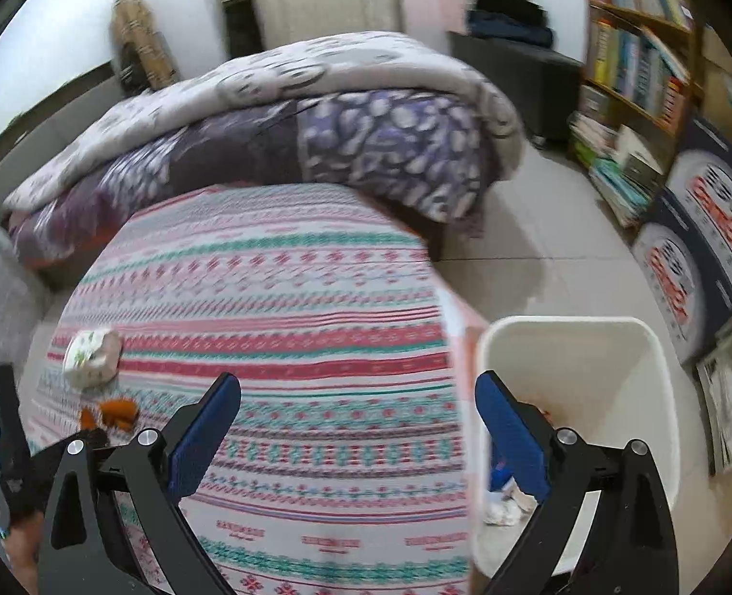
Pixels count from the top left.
Depth to pixel <428, 405>, please.
a. 1361 millimetres
b. 723 millimetres
c. 204 millimetres
d. 384 millimetres
=> c
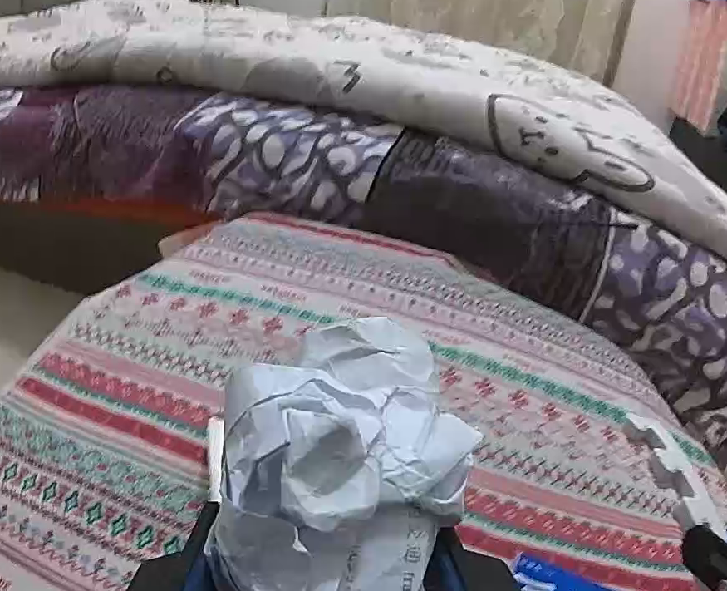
Depth to pixel <719, 181>, please.
a. 1501 millimetres
b. 3015 millimetres
=> a
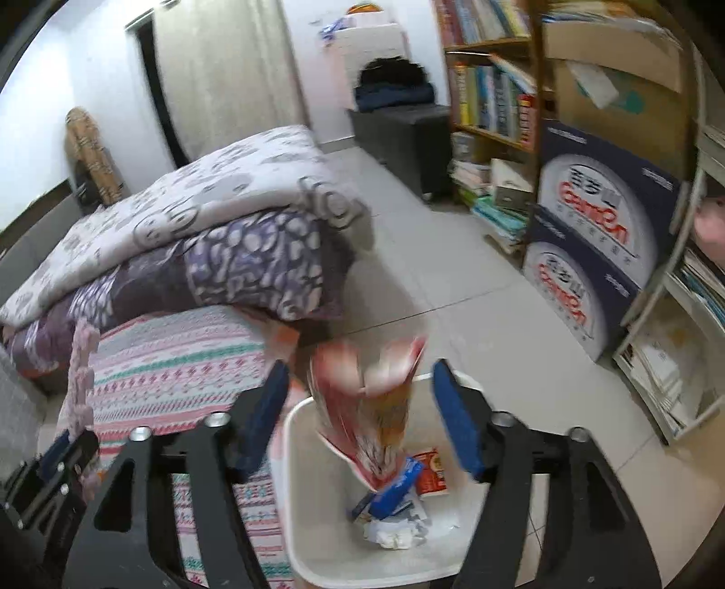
Depth to the blue wrapper at <394, 490>, please.
a. 362 millimetres
b. 225 millimetres
=> a
